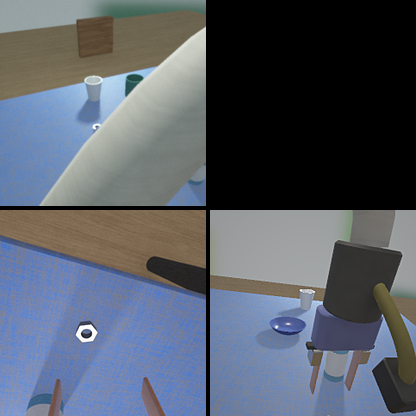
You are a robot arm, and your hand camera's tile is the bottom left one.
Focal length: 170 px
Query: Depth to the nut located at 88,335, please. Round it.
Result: Roughly 18cm.
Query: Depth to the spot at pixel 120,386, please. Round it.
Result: Roughly 22cm.
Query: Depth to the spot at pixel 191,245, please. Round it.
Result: Roughly 98cm.
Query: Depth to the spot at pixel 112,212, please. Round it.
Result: Roughly 85cm.
